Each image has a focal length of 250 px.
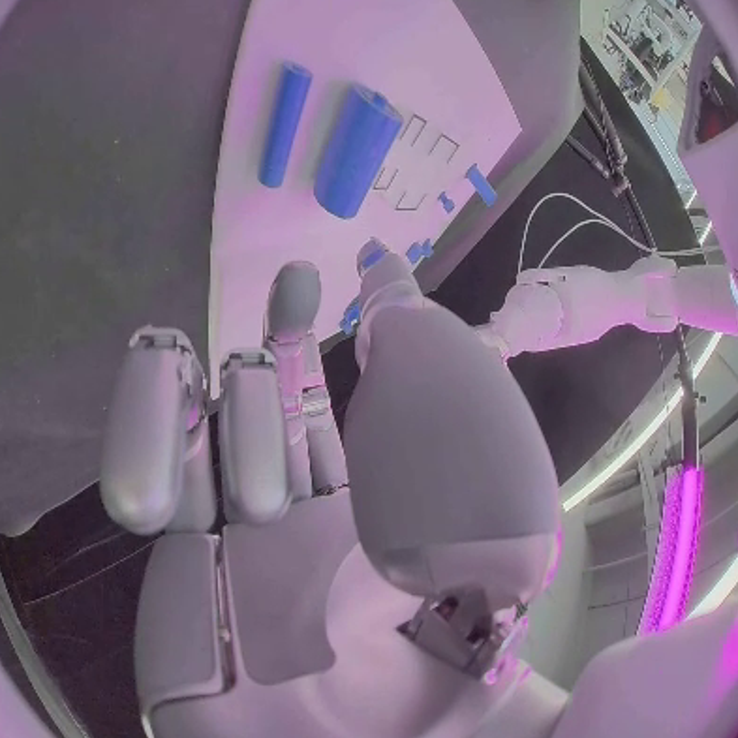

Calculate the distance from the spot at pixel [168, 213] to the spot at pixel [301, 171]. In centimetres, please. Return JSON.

{"answer_cm": 7.9}

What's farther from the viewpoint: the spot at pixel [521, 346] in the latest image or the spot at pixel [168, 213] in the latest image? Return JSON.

{"answer": "spot at pixel [521, 346] in the latest image"}

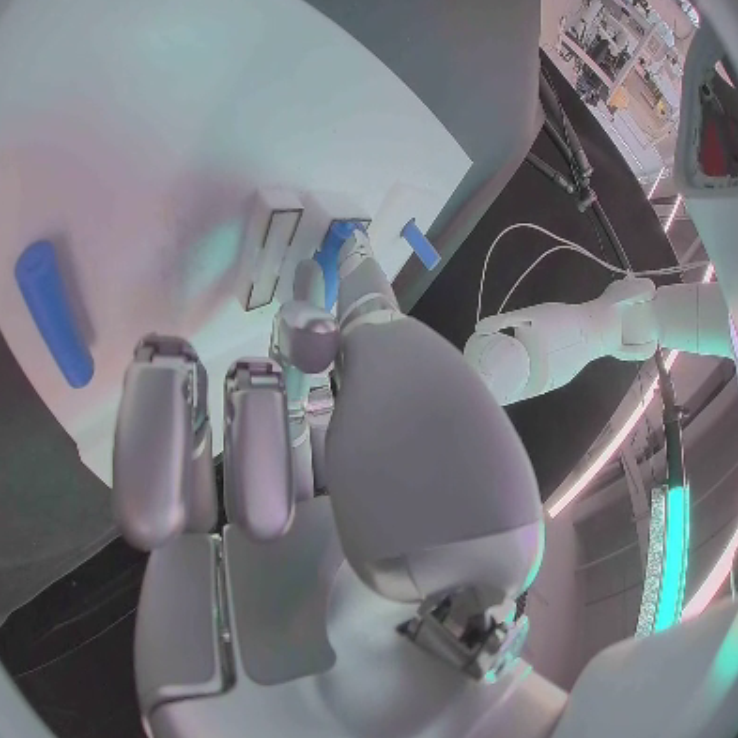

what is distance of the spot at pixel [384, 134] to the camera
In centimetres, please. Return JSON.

{"answer_cm": 12.0}

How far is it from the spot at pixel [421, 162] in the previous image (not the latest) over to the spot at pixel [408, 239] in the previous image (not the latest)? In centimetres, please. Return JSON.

{"answer_cm": 14.6}

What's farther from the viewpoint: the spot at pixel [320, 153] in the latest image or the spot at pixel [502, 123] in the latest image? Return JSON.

{"answer": "spot at pixel [502, 123] in the latest image"}

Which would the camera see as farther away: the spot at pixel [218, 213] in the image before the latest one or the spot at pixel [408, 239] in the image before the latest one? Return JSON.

{"answer": "spot at pixel [408, 239] in the image before the latest one"}

